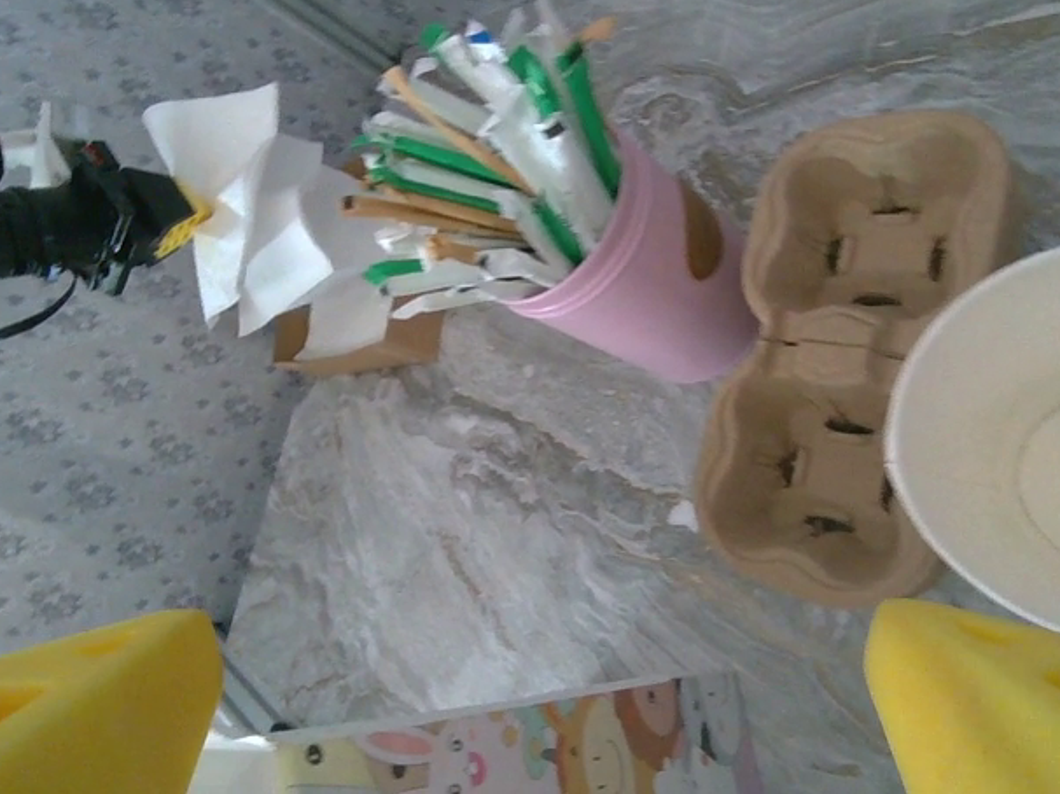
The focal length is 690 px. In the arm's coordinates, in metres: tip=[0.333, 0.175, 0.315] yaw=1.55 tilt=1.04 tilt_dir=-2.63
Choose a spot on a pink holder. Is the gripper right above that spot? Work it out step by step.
Pink holder: pixel (656, 298)
Spot straight below the gripper: (991, 645)
Offset right in the image ≈ -0.088 m
Offset up in the image ≈ 0.166 m
Image right, in the arm's axes = (cos(yaw), sin(yaw)) = (cos(1.55), sin(1.55)) = (0.021, 1.000)
Image up, in the arm's axes = (-sin(yaw), cos(yaw)) = (-1.000, 0.021)
Move = offset right × image right + offset up × image up = -0.088 × (0.021, 1.000) + 0.166 × (-1.000, 0.021) = (-0.168, -0.085) m
Goal = tip + move = (0.333, 0.175) + (-0.168, -0.085) = (0.165, 0.090) m
Length of the move = √((-0.168)² + (-0.085)²) = 0.188 m
Lined up (within 0.02 m)? 0.188 ≥ 0.02, so no
